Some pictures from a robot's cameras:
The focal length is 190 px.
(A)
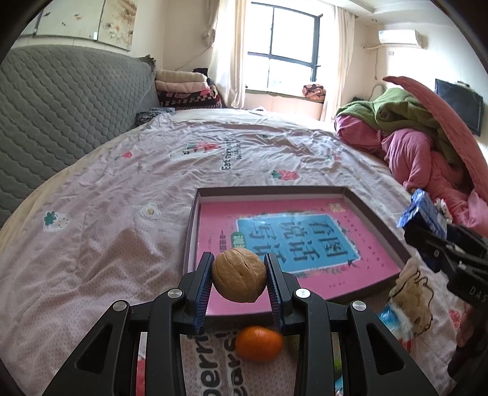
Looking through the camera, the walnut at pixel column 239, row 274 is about 9.5 cm away.
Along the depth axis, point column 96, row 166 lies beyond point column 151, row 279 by 22.2 cm.
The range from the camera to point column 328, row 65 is 220.8 cm.
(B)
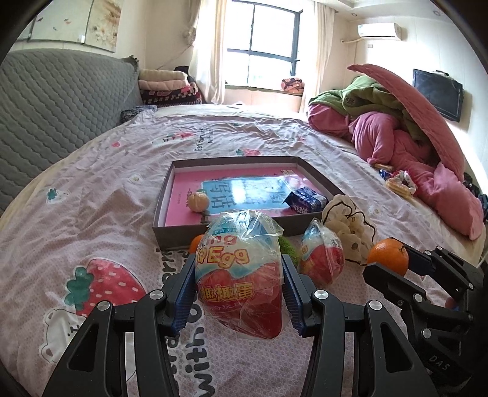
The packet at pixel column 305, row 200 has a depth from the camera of 27.3 cm.
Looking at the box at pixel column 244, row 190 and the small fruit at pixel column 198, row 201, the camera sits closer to the small fruit.
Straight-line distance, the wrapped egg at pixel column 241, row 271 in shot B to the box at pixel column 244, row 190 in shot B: 27.2 cm.
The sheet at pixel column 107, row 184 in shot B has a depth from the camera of 32.3 cm.
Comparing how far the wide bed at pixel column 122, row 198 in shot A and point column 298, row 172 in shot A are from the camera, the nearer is the wide bed at pixel column 122, row 198 in shot A.
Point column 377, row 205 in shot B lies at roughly 34.7 cm from the camera.
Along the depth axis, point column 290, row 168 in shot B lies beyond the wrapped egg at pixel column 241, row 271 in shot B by 35.9 cm.
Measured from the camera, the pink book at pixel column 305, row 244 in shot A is 25.5 cm away.
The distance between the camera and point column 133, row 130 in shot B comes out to 65.6 cm.
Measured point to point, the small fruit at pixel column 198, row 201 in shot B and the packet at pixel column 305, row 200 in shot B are 16.0 cm apart.
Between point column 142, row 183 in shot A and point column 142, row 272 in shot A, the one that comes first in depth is point column 142, row 272 in shot A.
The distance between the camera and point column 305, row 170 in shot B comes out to 41.5 cm.
